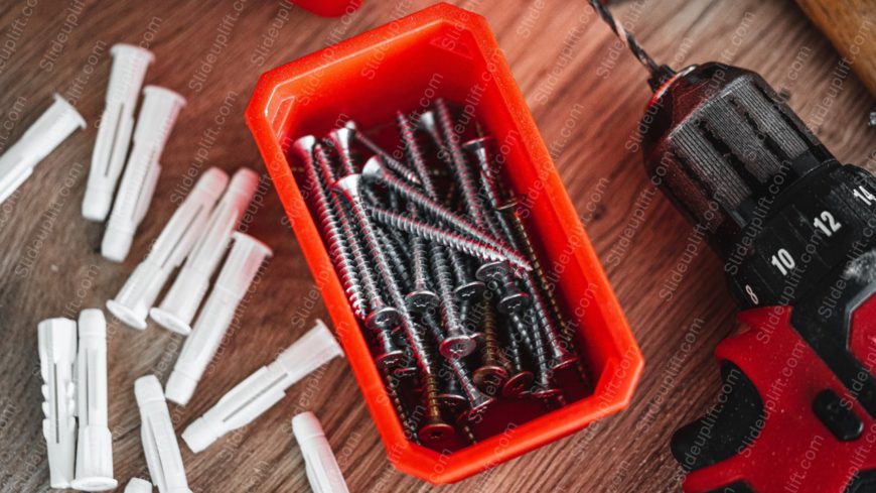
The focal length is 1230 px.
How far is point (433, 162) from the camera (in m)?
0.35
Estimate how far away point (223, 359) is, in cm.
34.0
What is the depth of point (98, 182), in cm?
34.4
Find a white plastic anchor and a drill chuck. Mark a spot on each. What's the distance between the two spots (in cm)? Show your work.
White plastic anchor: pixel (115, 128), depth ≈ 34.8 cm
Drill chuck: pixel (725, 145), depth ≈ 30.6 cm
Difference in the image plane ≈ 16.3 cm
Depth difference = 34.8 − 30.6 = 4.2 cm
Straight-line distance = √(difference in the image plane² + depth difference²) = √(16.3² + 4.2²) = 16.8 cm
